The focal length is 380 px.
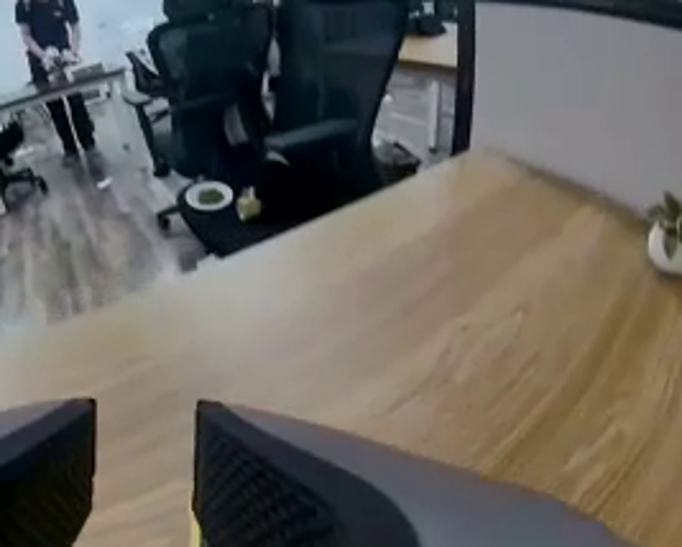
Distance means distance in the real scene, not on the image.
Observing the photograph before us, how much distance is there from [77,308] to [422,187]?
1518mm

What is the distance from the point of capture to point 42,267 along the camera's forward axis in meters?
1.613

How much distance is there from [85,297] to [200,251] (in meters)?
0.601

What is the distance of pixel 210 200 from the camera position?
1.228m

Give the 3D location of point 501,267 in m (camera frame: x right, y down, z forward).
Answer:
(0.177, -0.005, 0.461)

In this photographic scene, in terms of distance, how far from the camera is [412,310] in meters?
0.404

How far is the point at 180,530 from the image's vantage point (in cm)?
22.1

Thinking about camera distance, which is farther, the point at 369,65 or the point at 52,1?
the point at 52,1

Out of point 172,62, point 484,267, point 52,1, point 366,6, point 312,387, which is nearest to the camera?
point 312,387

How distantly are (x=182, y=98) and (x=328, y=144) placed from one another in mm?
789

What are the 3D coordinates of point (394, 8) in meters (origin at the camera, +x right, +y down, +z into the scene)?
(0.197, -0.681, 0.969)

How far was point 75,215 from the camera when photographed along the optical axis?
2010 mm

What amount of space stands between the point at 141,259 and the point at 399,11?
1513 mm

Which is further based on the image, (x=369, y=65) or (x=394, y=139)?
(x=394, y=139)

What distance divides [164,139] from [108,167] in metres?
1.495

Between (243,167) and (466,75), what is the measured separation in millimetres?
952

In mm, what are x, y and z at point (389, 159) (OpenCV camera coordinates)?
(234, -500, 1812)

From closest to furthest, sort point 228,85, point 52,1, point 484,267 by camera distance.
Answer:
point 484,267
point 228,85
point 52,1

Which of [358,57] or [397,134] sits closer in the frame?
[358,57]

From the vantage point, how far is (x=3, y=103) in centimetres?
165.7

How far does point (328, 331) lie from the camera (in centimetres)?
37.5

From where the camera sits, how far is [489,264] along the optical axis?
18.28 inches

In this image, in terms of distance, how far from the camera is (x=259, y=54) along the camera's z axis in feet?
4.566
